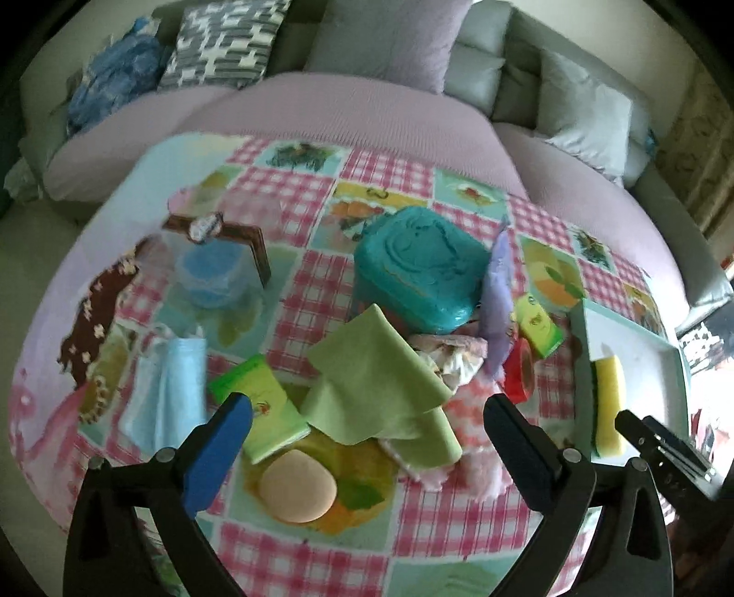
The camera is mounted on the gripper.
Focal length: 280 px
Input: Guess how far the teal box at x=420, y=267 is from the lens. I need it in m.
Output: 0.160 meters.
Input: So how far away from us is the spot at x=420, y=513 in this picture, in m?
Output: 0.167 meters.
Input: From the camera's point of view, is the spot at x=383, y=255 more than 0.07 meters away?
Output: Yes.
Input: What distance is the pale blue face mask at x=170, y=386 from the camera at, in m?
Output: 0.156 meters.
